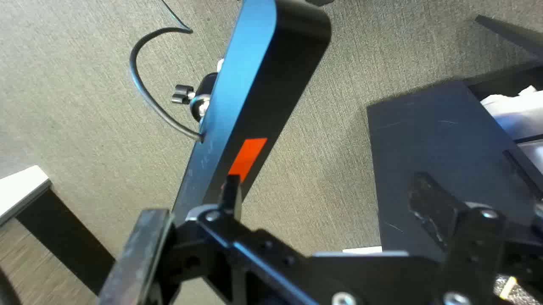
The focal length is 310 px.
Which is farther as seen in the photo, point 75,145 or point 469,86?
point 75,145

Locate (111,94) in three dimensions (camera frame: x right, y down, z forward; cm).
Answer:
(-78.4, -29.0, 153.0)

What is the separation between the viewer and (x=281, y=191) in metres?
1.614

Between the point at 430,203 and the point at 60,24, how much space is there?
5.621 ft

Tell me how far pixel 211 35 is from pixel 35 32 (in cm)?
86.7

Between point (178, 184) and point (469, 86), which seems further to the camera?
point (178, 184)

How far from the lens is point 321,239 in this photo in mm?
1746

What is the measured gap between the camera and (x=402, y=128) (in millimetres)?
977

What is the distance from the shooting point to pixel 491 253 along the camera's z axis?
3.41 inches

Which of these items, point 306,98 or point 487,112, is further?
point 306,98

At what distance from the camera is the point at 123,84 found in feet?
4.859

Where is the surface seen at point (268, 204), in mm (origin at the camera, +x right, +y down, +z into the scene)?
(-13, 280, 1683)

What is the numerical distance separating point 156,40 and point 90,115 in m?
0.624

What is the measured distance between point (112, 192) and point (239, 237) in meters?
2.084

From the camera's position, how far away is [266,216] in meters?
1.734

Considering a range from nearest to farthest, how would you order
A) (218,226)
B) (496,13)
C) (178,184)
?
(218,226)
(496,13)
(178,184)

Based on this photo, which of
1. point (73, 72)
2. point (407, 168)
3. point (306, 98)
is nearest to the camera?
point (407, 168)

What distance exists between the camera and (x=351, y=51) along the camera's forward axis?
1178 millimetres

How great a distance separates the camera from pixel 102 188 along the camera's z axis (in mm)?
1930

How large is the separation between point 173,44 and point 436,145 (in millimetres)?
1074

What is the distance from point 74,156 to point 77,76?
54.5 centimetres

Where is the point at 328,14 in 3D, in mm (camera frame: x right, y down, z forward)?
(208, -504, 1127)

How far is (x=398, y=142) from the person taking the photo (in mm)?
929
